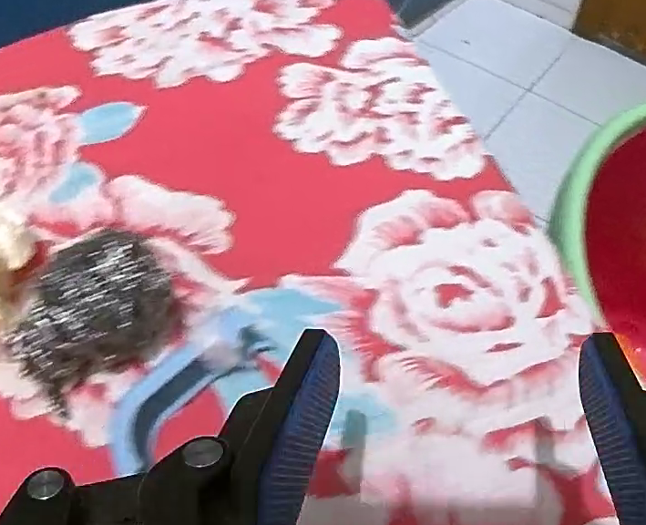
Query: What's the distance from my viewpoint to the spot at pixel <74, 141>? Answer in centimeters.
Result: Its depth is about 27 centimeters.
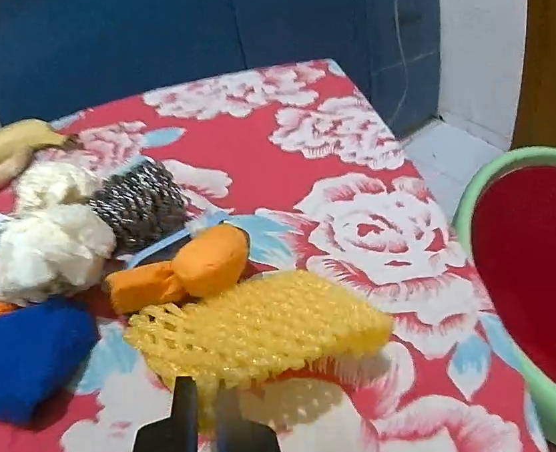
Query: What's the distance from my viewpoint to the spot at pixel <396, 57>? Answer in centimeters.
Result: Its depth is about 107 centimeters.
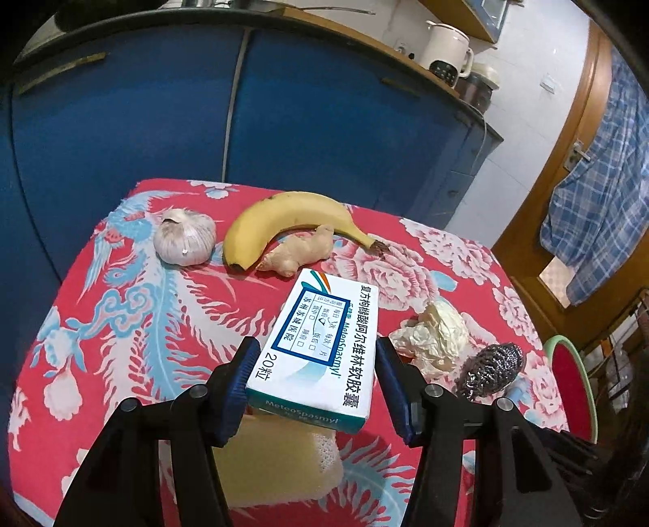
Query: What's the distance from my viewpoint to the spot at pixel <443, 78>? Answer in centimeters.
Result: Its depth is about 58 centimeters.
